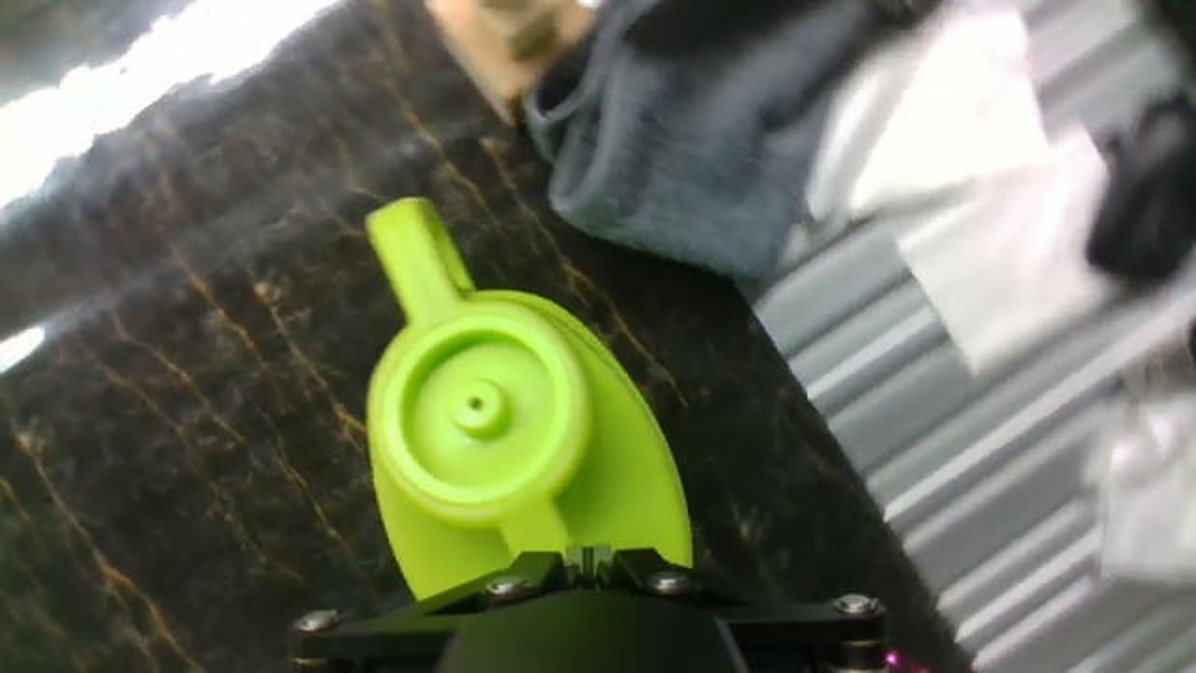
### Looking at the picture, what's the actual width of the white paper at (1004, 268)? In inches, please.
4.2 inches

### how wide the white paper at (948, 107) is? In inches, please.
3.4 inches

